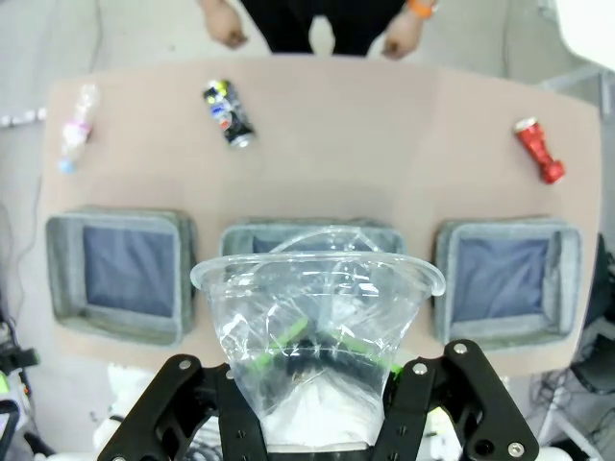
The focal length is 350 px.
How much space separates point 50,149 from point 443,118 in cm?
78.2

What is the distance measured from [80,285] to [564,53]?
224.5cm

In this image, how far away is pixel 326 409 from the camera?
0.093 m

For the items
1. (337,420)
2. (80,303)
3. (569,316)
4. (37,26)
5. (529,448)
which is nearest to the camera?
(529,448)

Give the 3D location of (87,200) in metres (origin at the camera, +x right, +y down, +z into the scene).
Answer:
(-0.426, -0.074, 0.600)

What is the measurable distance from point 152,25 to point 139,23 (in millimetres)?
80

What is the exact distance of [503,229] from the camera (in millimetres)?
521

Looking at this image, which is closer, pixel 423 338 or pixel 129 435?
pixel 129 435

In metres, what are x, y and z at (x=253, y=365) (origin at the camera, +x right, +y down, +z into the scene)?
(-0.016, 0.040, 0.104)

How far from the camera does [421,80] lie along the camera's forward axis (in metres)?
0.558

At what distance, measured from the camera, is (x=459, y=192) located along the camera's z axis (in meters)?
0.581

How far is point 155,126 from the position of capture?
57.9cm

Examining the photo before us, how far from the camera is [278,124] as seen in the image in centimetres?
57.5

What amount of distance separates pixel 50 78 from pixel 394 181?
6.273ft

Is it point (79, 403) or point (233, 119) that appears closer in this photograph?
point (233, 119)

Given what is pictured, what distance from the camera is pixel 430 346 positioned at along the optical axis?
2.016ft

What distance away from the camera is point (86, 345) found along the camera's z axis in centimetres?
63.6

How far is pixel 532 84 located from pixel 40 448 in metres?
3.909

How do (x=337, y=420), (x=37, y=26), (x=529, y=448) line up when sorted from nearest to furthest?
(x=529, y=448) → (x=337, y=420) → (x=37, y=26)

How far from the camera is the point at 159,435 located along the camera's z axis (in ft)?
0.271

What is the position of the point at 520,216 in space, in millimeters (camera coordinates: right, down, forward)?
(409, -40, 581)

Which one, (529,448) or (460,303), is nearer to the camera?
(529,448)

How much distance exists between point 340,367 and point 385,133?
1.747 ft
